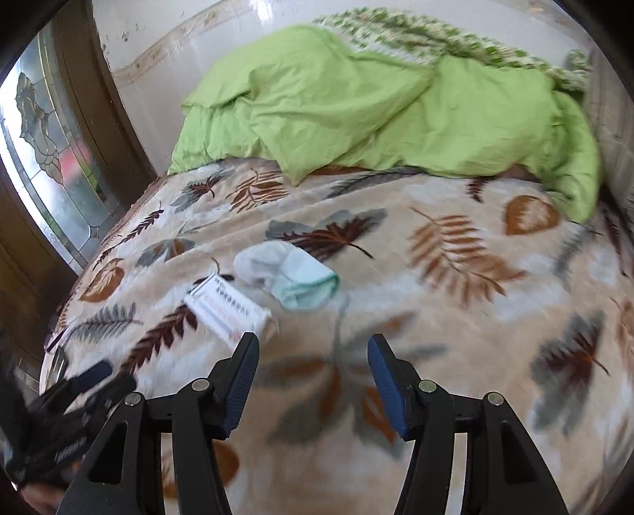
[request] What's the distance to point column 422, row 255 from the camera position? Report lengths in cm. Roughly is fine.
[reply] about 26 centimetres
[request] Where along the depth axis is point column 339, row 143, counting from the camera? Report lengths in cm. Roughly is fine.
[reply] about 37 centimetres
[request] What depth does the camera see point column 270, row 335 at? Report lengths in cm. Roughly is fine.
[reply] about 23 centimetres
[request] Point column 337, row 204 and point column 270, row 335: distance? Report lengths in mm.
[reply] about 211 millimetres
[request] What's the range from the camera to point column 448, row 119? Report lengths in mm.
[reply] about 317 millimetres
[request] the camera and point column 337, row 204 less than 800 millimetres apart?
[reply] yes
